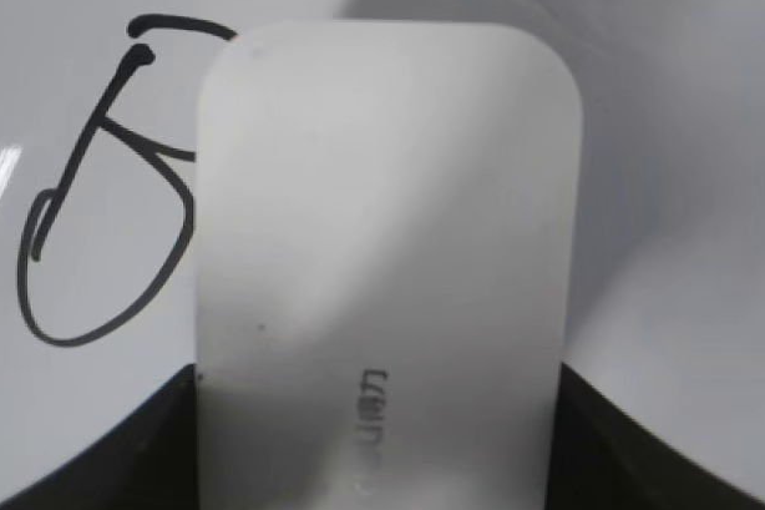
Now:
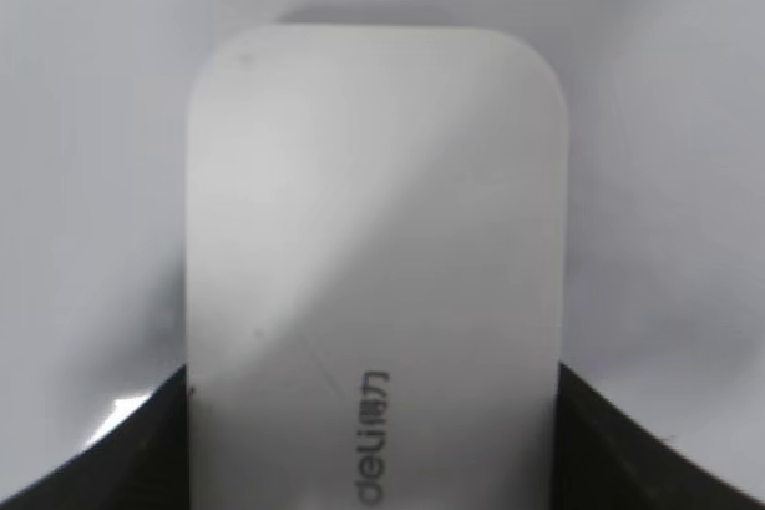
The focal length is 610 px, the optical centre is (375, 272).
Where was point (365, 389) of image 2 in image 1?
moved
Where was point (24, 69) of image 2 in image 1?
out of view
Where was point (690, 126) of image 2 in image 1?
out of view
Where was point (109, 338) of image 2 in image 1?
[102, 182]
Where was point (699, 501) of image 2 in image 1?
on the gripper
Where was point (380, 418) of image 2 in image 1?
moved
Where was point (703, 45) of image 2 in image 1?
out of view
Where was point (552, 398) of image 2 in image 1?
on the gripper
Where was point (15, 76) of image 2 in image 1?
out of view
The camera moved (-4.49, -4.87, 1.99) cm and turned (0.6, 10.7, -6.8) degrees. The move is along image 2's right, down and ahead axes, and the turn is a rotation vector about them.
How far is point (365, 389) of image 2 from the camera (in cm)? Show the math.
Same point in image 1: it moved, so can't triangulate
Depth by eye ≈ 10.4 cm
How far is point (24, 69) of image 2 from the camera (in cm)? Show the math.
Same point in image 1: out of view, so can't triangulate
Depth by eye ≈ 12.6 cm
